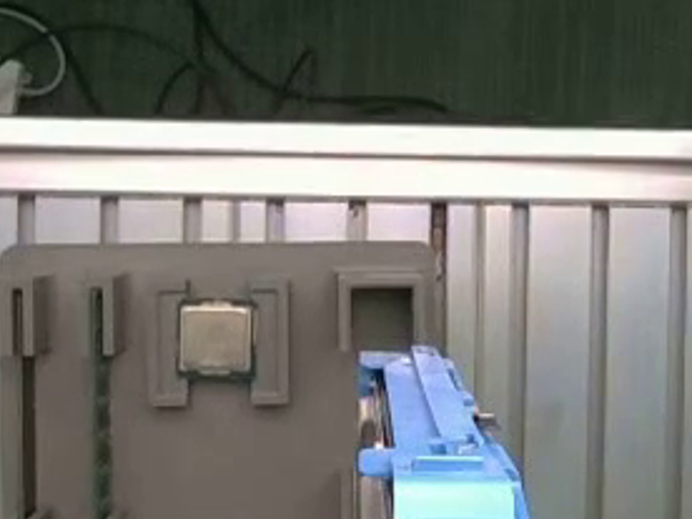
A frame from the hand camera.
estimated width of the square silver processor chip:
0.035 metres
